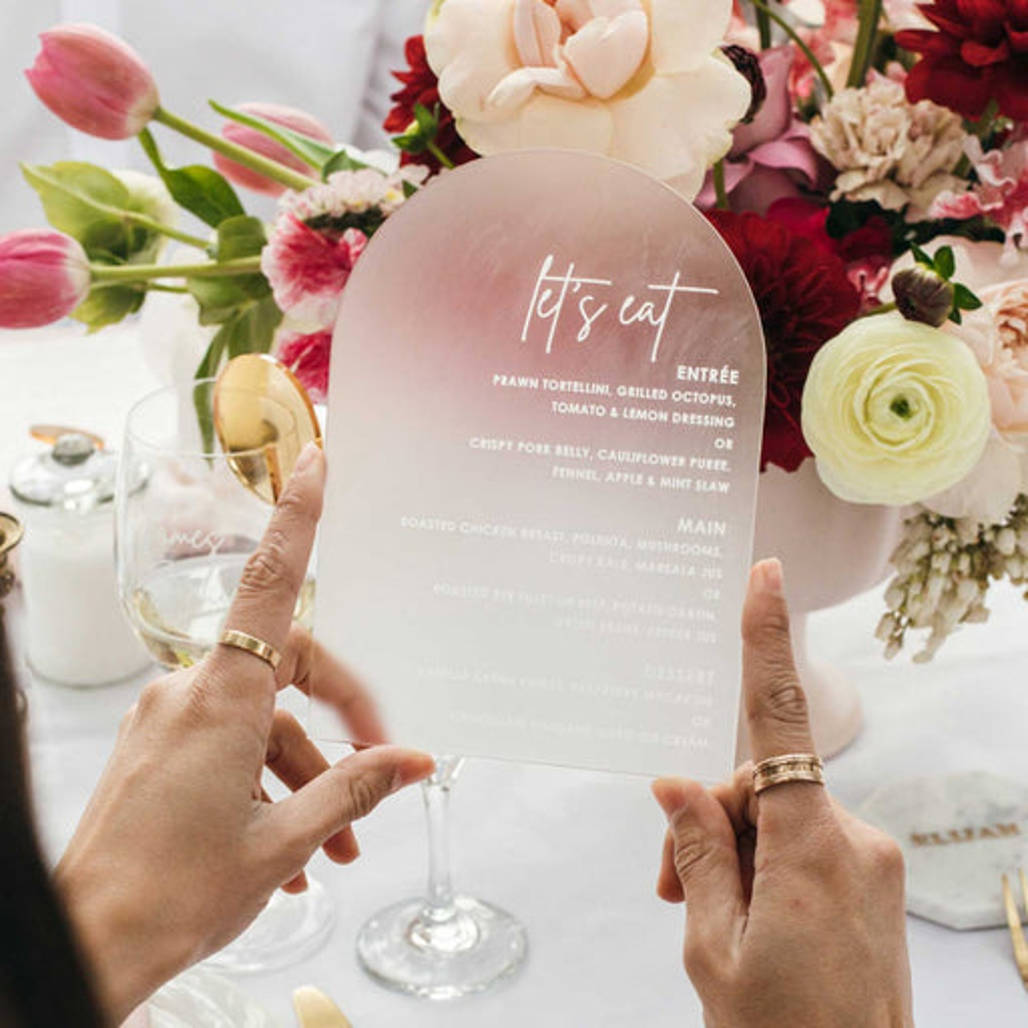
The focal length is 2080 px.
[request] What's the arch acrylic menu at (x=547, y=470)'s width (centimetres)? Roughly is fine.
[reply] Close to 13 cm.
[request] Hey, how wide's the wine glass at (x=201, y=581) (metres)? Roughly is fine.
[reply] I'd put it at 0.07 m.
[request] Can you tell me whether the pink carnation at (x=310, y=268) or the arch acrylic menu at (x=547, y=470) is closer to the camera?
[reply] The arch acrylic menu sits closer.
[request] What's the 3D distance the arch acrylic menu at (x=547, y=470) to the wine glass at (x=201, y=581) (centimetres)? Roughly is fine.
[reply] roughly 21 cm
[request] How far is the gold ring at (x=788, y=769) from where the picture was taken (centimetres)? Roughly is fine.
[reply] About 62 cm.
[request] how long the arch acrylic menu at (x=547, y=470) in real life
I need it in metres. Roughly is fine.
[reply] 0.18 m, roughly.
